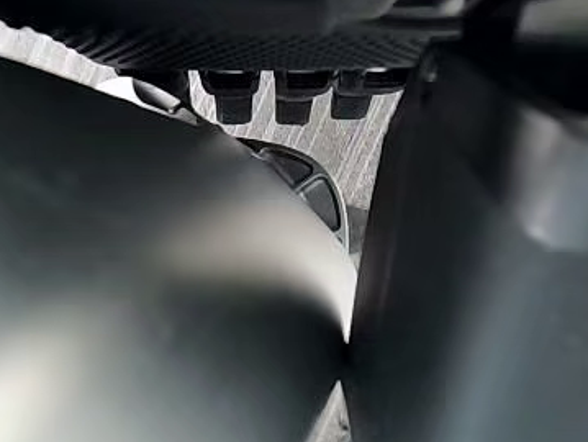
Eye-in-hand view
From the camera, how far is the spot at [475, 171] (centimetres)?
About 5.2 cm.
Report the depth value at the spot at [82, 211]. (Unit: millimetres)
Roughly 64 mm from the viewpoint.
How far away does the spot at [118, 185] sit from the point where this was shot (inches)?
Maybe 2.7 in.
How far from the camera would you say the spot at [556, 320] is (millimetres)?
52 mm.
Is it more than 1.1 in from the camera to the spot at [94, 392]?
yes
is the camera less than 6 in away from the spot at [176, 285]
yes
